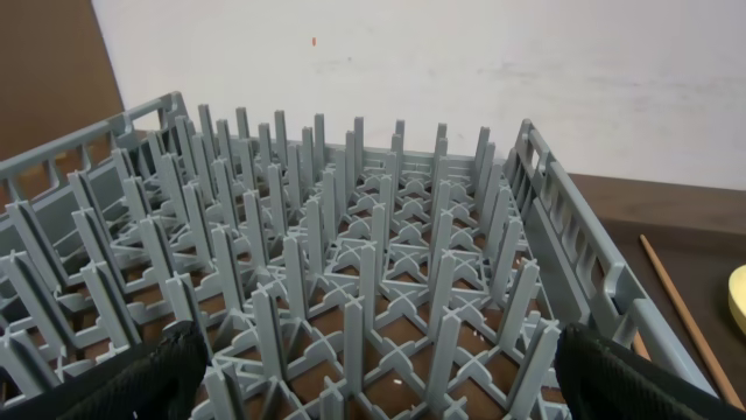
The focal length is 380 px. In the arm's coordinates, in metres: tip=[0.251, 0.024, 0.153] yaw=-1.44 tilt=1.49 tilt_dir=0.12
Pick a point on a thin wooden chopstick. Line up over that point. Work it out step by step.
Thin wooden chopstick: pixel (701, 343)
Spot straight below the gripper: below the picture
Offset right in the picture ≈ 0.271 m
Offset up in the picture ≈ 0.139 m
Picture right, in the arm's axes = (cos(yaw), sin(yaw)) = (cos(-1.44), sin(-1.44)) = (0.130, -0.991)
Picture up, in the arm's axes = (-sin(yaw), cos(yaw)) = (0.991, 0.130)
Move = offset right · picture right + offset up · picture up = 0.271 · (0.130, -0.991) + 0.139 · (0.991, 0.130) = (0.173, -0.250) m
Target = tip + move = (0.251, 0.024) + (0.173, -0.250) = (0.424, -0.226) m
Length of the move = √(0.173² + (-0.250)²) = 0.304 m
Already lined up (within 0.02 m)? 0.304 ≥ 0.02, so no
